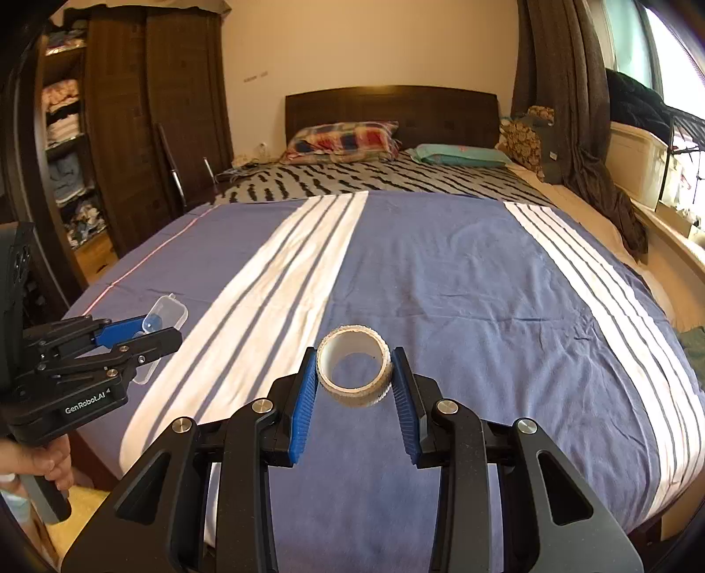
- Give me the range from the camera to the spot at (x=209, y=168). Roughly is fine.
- From the lens, the spot at (x=209, y=168) is about 63 inches away.
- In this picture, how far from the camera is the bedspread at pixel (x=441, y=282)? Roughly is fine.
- Looking through the camera, the bedspread at pixel (x=441, y=282) is about 16 inches away.
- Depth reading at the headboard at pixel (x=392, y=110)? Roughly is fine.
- The headboard at pixel (x=392, y=110) has a depth from the camera of 58 inches.
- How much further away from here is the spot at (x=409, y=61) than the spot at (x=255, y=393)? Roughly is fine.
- In this image, the spot at (x=409, y=61) is behind the spot at (x=255, y=393) by roughly 40 inches.
